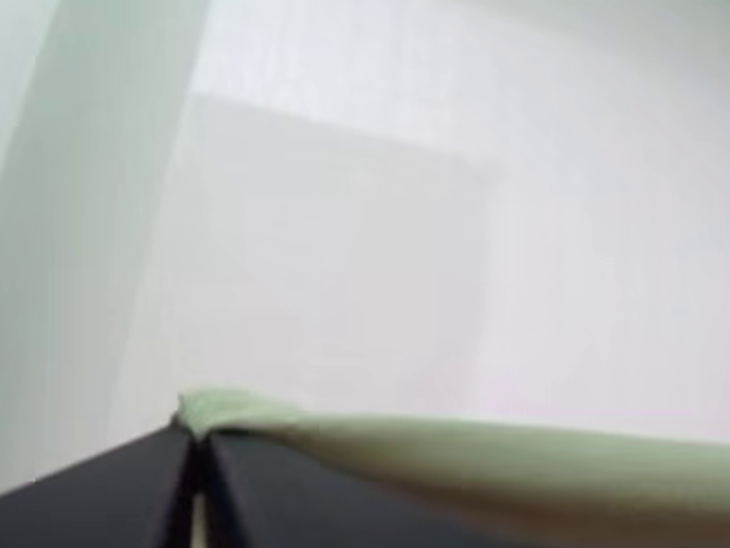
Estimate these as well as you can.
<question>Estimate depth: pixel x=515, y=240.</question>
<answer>66.7 cm</answer>
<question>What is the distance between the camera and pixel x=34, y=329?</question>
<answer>53.1 cm</answer>
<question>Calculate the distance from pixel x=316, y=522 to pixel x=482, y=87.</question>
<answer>67.4 cm</answer>
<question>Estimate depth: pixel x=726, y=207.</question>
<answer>75.3 cm</answer>
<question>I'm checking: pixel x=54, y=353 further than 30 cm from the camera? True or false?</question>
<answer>True</answer>
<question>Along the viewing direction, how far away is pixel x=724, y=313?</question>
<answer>71.6 cm</answer>
